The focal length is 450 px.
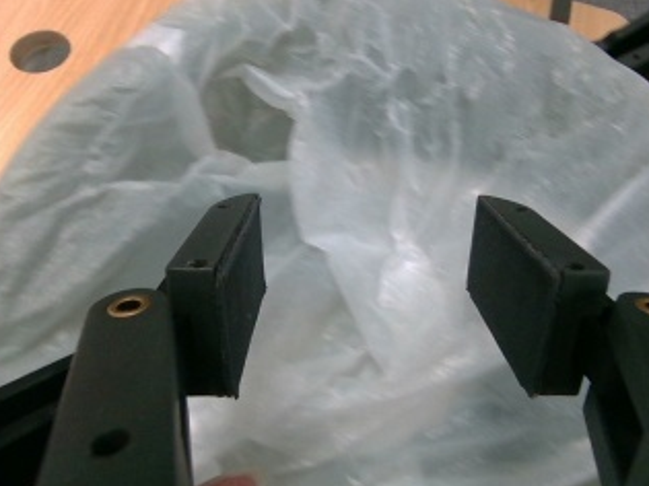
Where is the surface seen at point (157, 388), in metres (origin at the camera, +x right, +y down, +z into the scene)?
(-0.021, 0.018, 0.057)

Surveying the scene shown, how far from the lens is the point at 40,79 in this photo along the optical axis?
15.05 inches

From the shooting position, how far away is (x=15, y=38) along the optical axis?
1.311ft

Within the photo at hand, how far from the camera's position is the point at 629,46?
25.3 cm

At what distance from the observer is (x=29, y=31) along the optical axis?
403 millimetres

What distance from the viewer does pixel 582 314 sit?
0.246ft

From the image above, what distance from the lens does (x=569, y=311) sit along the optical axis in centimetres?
7.5

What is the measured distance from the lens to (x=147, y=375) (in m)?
0.06

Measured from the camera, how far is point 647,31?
0.811 feet

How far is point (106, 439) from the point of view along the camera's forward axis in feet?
0.17
